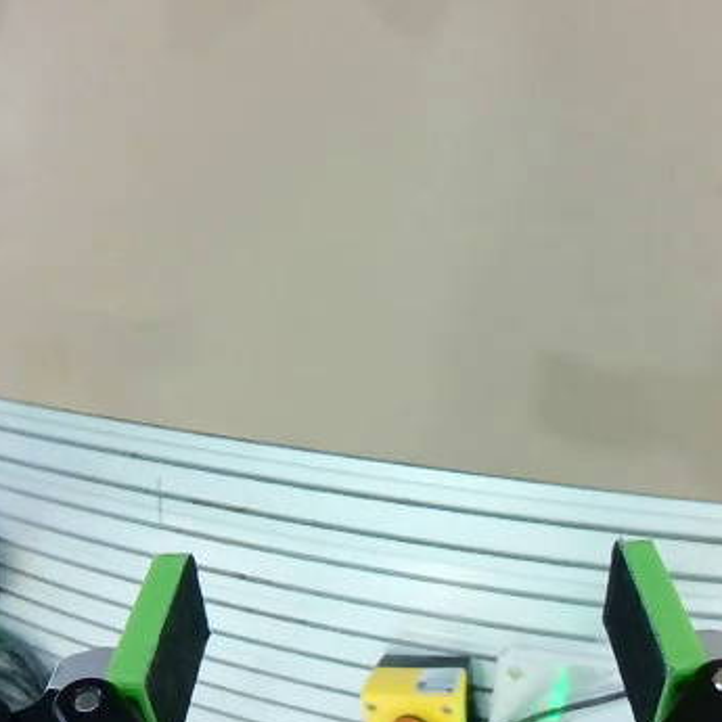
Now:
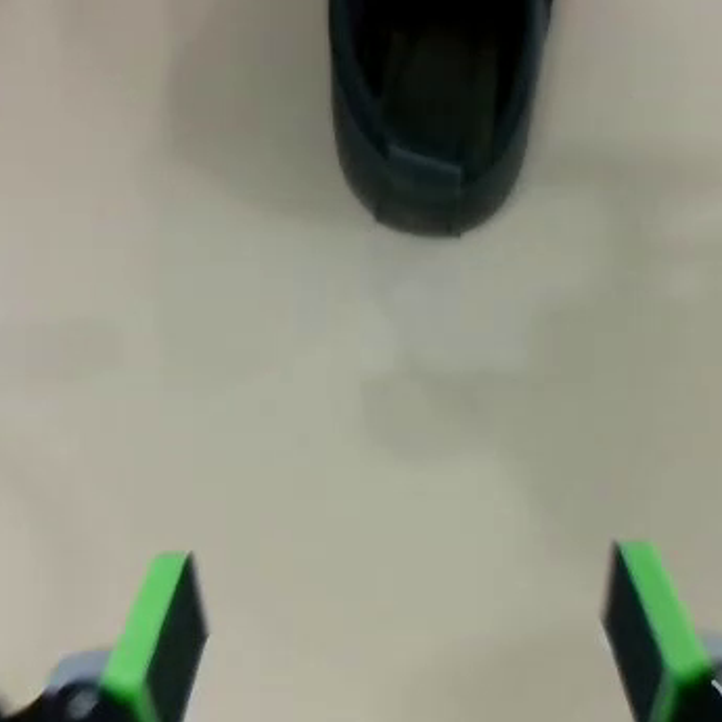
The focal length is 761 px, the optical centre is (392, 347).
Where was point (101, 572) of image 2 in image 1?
[119, 220]
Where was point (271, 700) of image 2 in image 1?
[252, 332]
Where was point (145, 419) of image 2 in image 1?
[161, 77]
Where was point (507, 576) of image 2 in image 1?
[460, 184]
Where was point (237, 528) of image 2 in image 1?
[228, 158]
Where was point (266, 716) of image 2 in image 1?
[249, 352]
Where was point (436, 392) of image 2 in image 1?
[389, 18]
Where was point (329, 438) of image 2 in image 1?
[303, 68]
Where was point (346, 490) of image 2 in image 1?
[316, 111]
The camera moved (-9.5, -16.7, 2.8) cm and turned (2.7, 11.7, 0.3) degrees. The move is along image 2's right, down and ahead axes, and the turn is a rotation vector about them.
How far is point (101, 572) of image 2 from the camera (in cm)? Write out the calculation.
Match in image 1: (119, 220)
Lens distortion: too large to triangulate
Depth by eye ≈ 35.4 cm
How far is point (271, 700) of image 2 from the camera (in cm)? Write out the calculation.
Match in image 1: (252, 332)
Lens distortion: too large to triangulate
Depth by eye ≈ 35.5 cm
